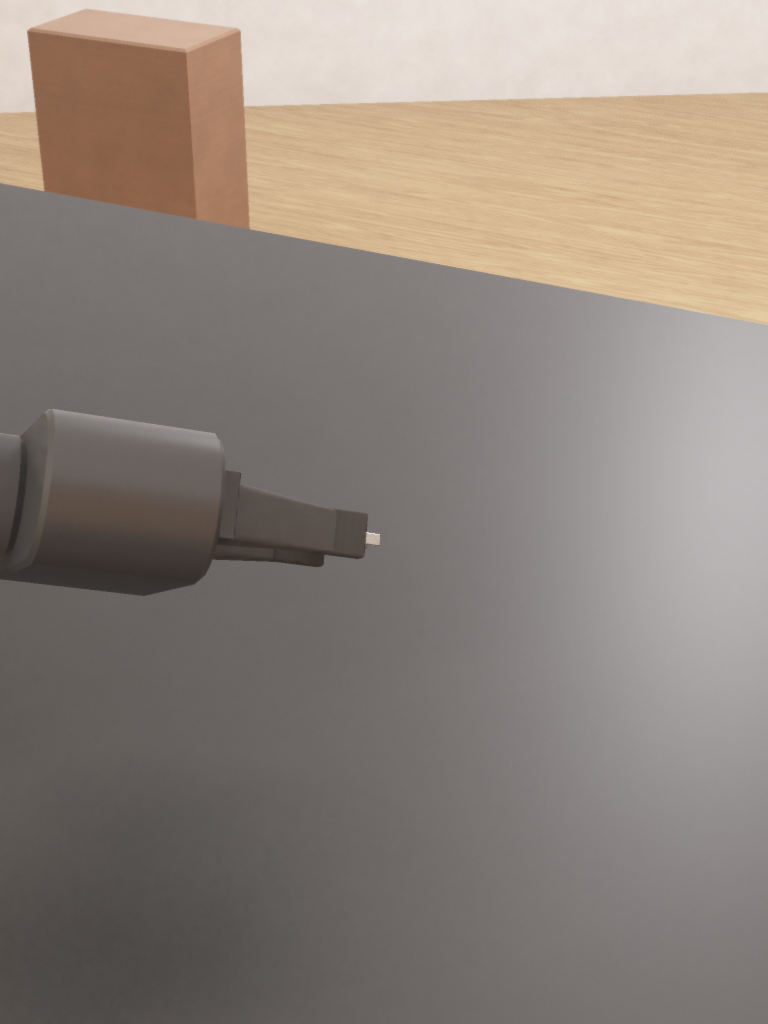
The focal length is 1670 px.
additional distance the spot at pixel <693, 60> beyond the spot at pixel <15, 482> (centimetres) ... 327.3
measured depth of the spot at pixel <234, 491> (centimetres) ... 58.4
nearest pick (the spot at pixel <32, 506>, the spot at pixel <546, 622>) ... spot at pixel <32, 506>
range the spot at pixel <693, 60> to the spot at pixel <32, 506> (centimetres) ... 355.5
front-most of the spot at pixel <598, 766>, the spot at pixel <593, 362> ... spot at pixel <598, 766>
